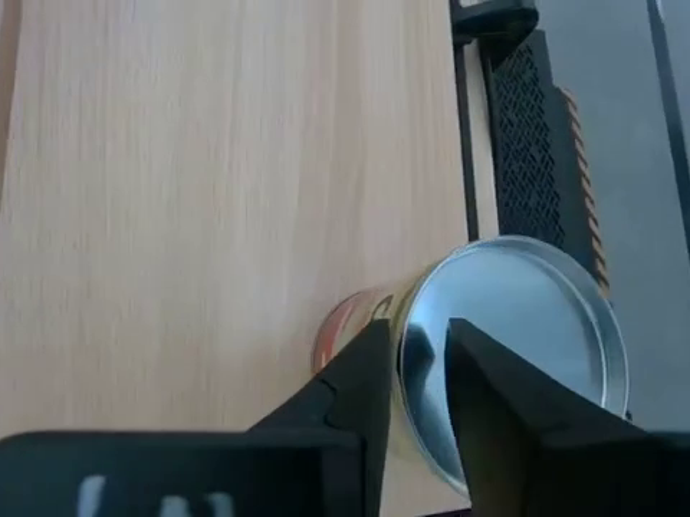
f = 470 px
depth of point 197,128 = 0.20 meters
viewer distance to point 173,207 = 0.19 meters
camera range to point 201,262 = 0.19 meters
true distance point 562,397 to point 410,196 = 0.16 meters
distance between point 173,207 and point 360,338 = 0.13 meters
